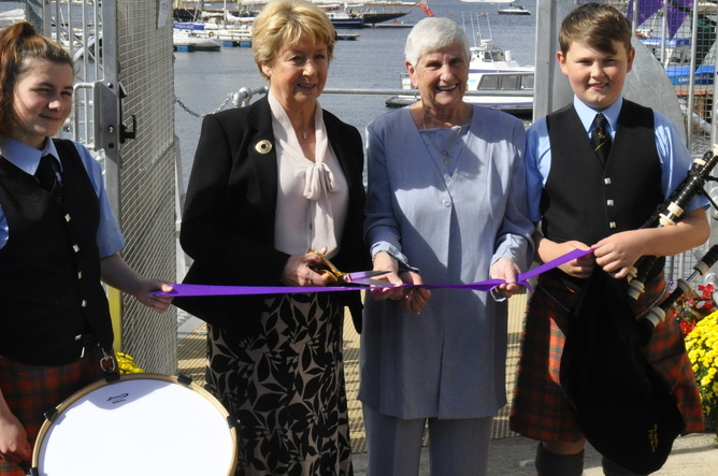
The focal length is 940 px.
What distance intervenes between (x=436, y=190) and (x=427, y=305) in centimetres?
34

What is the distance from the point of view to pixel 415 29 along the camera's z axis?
2.64 metres

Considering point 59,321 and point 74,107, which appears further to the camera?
point 74,107

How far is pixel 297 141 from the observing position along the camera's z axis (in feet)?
8.79

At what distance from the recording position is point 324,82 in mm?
2624

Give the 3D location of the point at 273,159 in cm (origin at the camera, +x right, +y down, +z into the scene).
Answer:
(-24, -22, 264)

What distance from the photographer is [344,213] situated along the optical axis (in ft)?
8.99

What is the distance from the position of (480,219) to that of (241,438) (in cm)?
93

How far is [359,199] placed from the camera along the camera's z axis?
2.75 meters

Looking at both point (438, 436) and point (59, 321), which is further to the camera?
point (438, 436)

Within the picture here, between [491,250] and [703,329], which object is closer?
[491,250]

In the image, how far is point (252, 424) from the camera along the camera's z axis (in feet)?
8.80

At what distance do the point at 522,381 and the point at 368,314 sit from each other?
0.52 m

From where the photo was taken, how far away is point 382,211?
2.79 metres

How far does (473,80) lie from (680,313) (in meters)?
24.9

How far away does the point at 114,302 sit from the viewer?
11.0ft

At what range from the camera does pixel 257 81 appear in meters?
35.6

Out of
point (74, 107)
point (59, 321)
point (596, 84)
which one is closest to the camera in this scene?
point (59, 321)

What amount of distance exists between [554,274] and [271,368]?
87 cm

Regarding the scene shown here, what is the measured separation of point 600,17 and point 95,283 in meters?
1.57

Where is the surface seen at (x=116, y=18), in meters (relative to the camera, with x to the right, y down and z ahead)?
(-0.83, -0.75, 3.13)

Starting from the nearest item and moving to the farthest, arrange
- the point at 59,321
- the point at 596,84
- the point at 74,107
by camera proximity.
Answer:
the point at 59,321, the point at 596,84, the point at 74,107

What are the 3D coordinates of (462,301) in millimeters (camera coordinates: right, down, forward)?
(302, 182, 2770)
